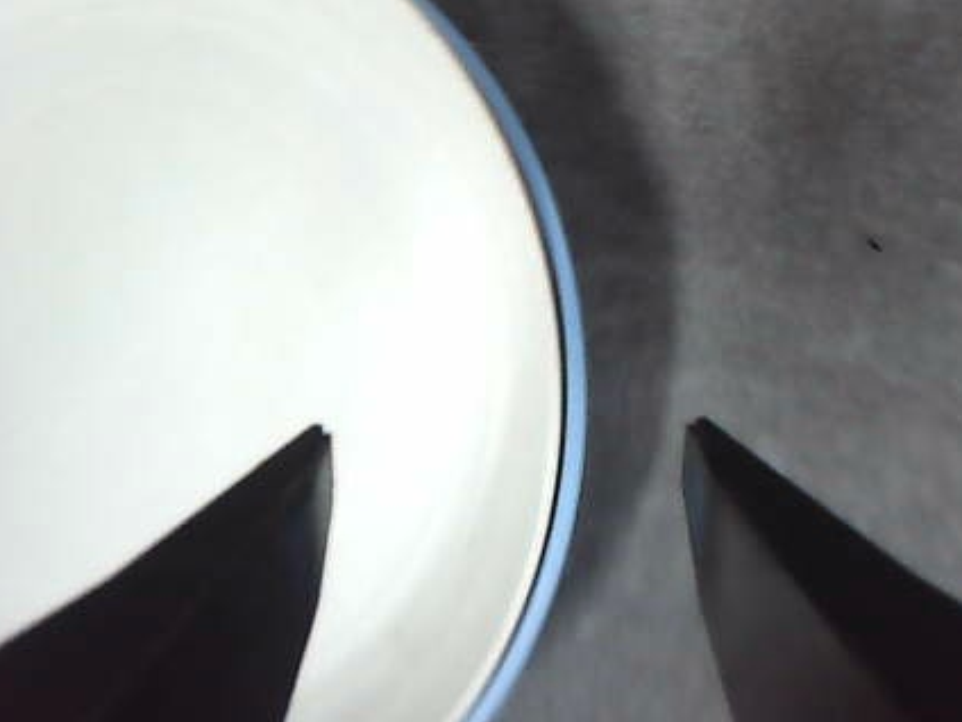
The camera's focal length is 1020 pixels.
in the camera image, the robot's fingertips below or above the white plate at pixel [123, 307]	Below
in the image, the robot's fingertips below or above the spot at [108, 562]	Above
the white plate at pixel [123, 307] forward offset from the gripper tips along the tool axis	0.106 m
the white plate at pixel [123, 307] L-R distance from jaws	Left: 0.087 m
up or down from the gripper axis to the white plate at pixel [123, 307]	Down
